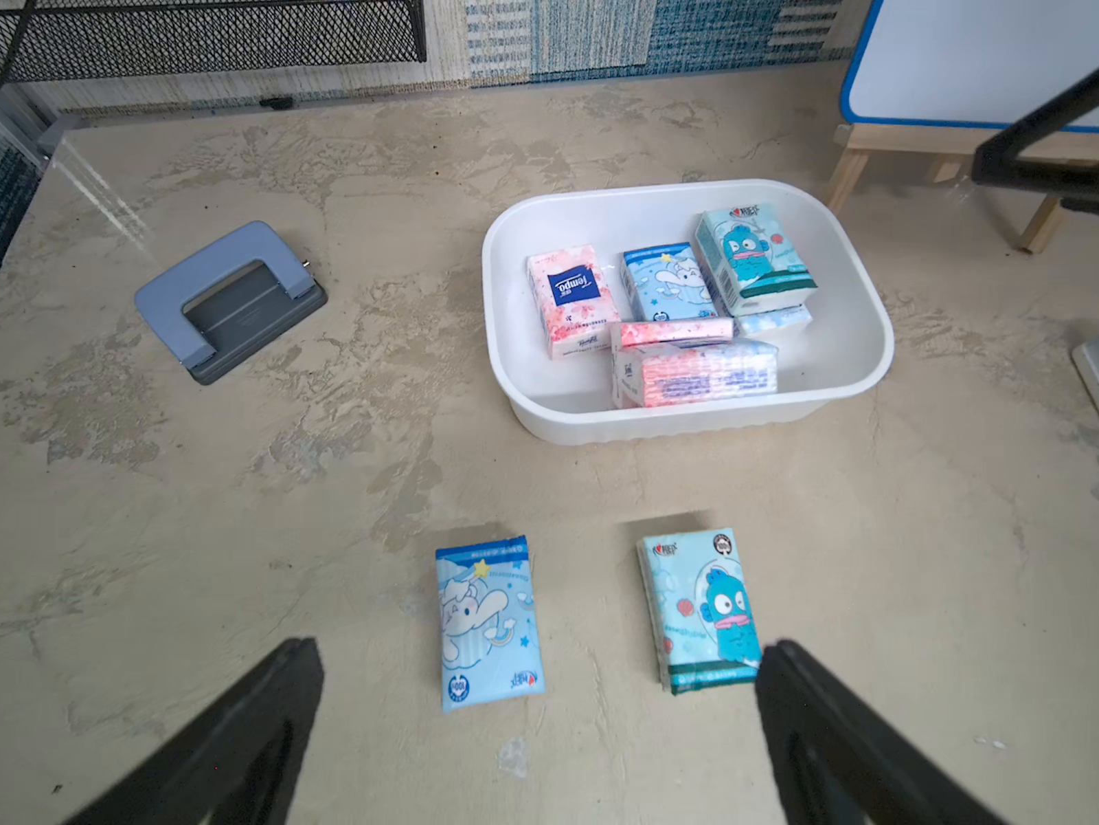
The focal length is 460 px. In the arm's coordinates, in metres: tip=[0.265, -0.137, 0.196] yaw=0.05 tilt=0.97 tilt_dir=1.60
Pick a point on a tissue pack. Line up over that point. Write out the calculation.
Tissue pack: at (483, 574)
Spot straight below the gripper: (532, 666)
Offset right in the image ≈ -0.027 m
Offset up in the image ≈ 0.040 m
Image right, in the arm's axes = (cos(yaw), sin(yaw)) = (cos(0.05), sin(0.05)) = (0.999, 0.050)
Image up, in the arm's axes = (-sin(yaw), cos(yaw)) = (-0.050, 0.999)
Move = offset right * image right + offset up * image up = -0.027 * (0.999, 0.050) + 0.040 * (-0.050, 0.999) = (-0.029, 0.039) m
New position = tip + move = (0.265, -0.137) + (-0.029, 0.039) = (0.236, -0.098) m
Distance to move = sqrt((-0.029)^2 + 0.039^2) = 0.049 m
Lined up before the move (within 0.02 m)? 0.049 >= 0.02, so no
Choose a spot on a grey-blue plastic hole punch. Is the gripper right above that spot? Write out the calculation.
Grey-blue plastic hole punch: at (218, 331)
Spot straight below the gripper: (532, 666)
Offset right in the image ≈ -0.224 m
Offset up in the image ≈ 0.194 m
Image right, in the arm's axes = (cos(yaw), sin(yaw)) = (cos(0.05), sin(0.05)) = (0.999, 0.050)
Image up, in the arm's axes = (-sin(yaw), cos(yaw)) = (-0.050, 0.999)
Move = offset right * image right + offset up * image up = -0.224 * (0.999, 0.050) + 0.194 * (-0.050, 0.999) = (-0.233, 0.183) m
New position = tip + move = (0.265, -0.137) + (-0.233, 0.183) = (0.032, 0.046) m
Distance to move = sqrt((-0.233)^2 + 0.183^2) = 0.296 m
Lined up (within 0.02 m)? 0.296 >= 0.02, so no
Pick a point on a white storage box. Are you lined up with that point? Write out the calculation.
White storage box: at (836, 359)
Spot straight below the gripper: (532, 666)
Offset right in the image ≈ 0.202 m
Offset up in the image ≈ 0.171 m
Image right, in the arm's axes = (cos(yaw), sin(yaw)) = (cos(0.05), sin(0.05)) = (0.999, 0.050)
Image up, in the arm's axes = (-sin(yaw), cos(yaw)) = (-0.050, 0.999)
Move = offset right * image right + offset up * image up = 0.202 * (0.999, 0.050) + 0.171 * (-0.050, 0.999) = (0.193, 0.181) m
New position = tip + move = (0.265, -0.137) + (0.193, 0.181) = (0.458, 0.044) m
Distance to move = sqrt(0.193^2 + 0.181^2) = 0.265 m
Lined up (within 0.02 m)? 0.265 >= 0.02, so no
